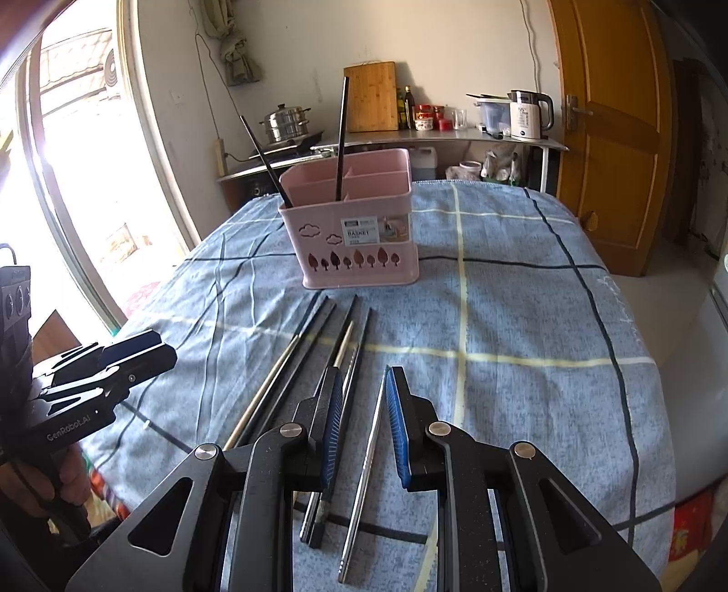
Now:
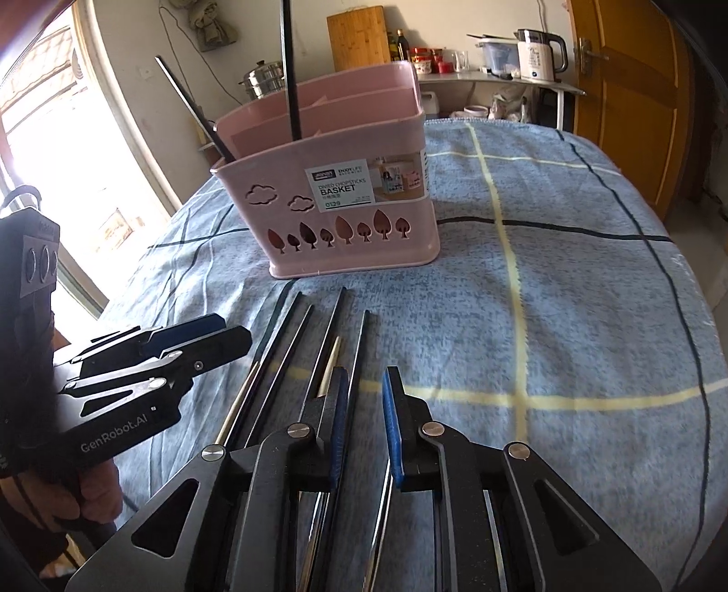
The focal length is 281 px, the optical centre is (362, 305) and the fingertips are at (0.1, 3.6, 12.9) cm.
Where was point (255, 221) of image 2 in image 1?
[301, 247]
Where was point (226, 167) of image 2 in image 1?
[290, 211]
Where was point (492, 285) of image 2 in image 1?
[449, 295]
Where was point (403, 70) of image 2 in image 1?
[403, 157]
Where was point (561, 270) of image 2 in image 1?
[497, 287]
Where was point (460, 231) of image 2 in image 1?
[433, 265]
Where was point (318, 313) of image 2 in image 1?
[339, 309]
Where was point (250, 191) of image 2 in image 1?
[303, 227]
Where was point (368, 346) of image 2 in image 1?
[370, 326]
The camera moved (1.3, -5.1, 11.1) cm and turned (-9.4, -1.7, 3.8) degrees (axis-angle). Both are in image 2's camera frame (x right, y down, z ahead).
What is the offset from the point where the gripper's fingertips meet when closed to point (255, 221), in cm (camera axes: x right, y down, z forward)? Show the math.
Match in image 1: (301, 247)
Lens distortion: too large to triangulate
Depth ≈ 19.3 cm
Right of the camera ≈ -8.1 cm
Down from the camera ≈ -6.3 cm
From the fingertips = (right, down, depth) - fingertips = (-8.1, -6.3, 19.3) - (0.1, 3.6, 12.9) = (-8.2, -9.9, 6.4) cm
Is that point where the fingertips would close? no
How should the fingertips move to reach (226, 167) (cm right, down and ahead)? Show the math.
Match in image 1: (290, 211)
Lens distortion: too large to triangulate
Depth ≈ 15.3 cm
Right of the camera ≈ -9.0 cm
Down from the camera ≈ -9.1 cm
From the fingertips = (right, down, depth) - fingertips = (-9.0, -9.1, 15.3) - (0.1, 3.6, 12.9) = (-9.1, -12.7, 2.4) cm
Is that point where the fingertips would close? no
